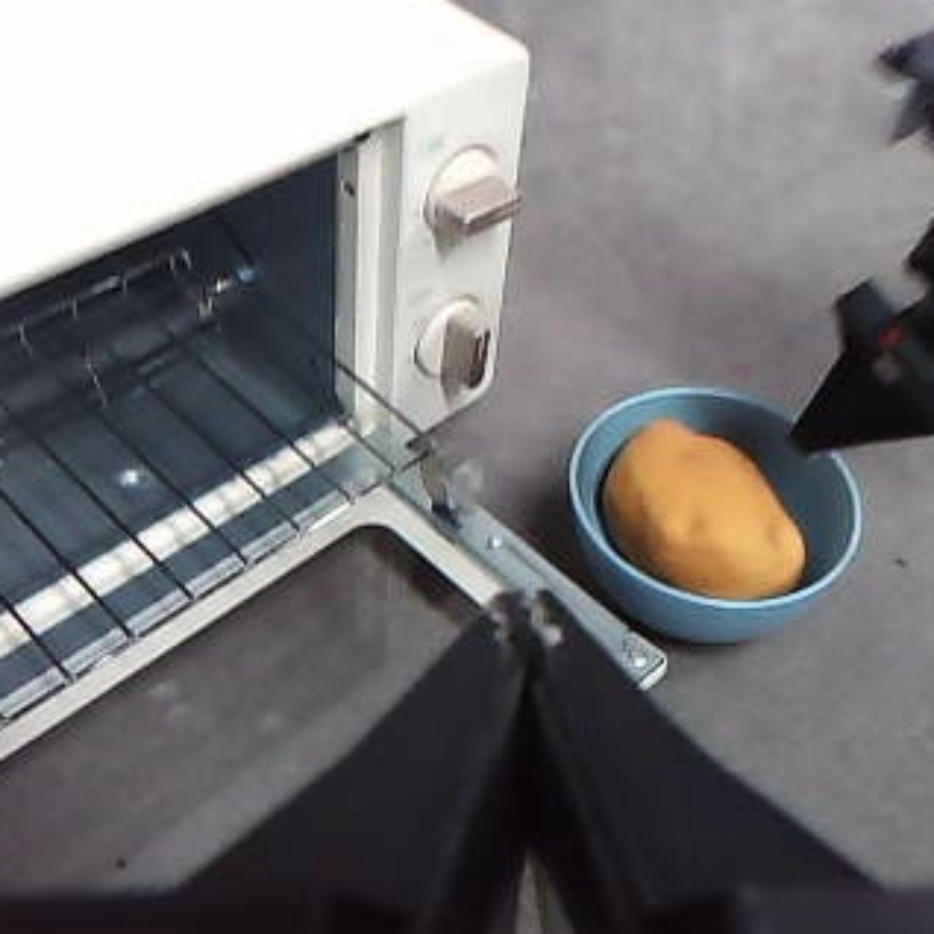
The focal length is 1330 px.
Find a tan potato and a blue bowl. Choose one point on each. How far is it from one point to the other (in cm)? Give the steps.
Tan potato: pixel (694, 512), depth ≈ 53.7 cm
Blue bowl: pixel (817, 494), depth ≈ 56.6 cm
Difference across the image ≈ 5.6 cm
Depth difference = 56.6 - 53.7 = 2.9 cm
Total distance = sqrt(difference across the image^2 + depth difference^2) = sqrt(5.6^2 + 2.9^2) = 6.3 cm
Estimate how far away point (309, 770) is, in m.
0.498
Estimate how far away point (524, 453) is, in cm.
63.3
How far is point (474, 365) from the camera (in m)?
0.564
